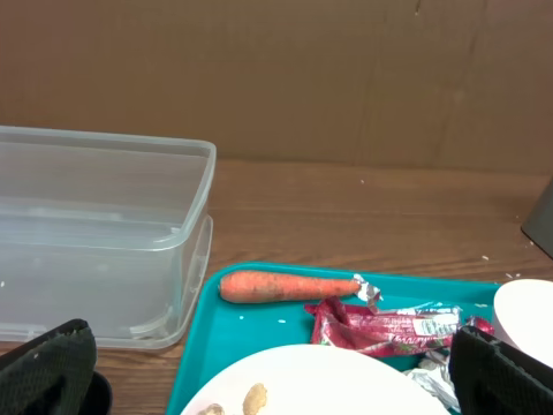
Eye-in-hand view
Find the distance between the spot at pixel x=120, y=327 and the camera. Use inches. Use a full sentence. The estimated depth of the spot at pixel x=120, y=327 from the camera is 11.4 in.
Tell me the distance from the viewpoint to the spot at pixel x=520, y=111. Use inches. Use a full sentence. The distance between the lens and the spot at pixel x=520, y=111 is 24.2 in.
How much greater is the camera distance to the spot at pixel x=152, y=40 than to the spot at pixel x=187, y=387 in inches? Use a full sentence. From the viewpoint, the spot at pixel x=152, y=40 is farther than the spot at pixel x=187, y=387 by approximately 10.9 in.
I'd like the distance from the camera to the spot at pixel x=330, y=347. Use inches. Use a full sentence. Along the camera's viewing axis, the spot at pixel x=330, y=347 is 10.6 in out.
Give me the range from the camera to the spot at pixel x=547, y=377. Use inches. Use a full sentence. In this image, the depth of the spot at pixel x=547, y=377 is roughly 2.6 in.
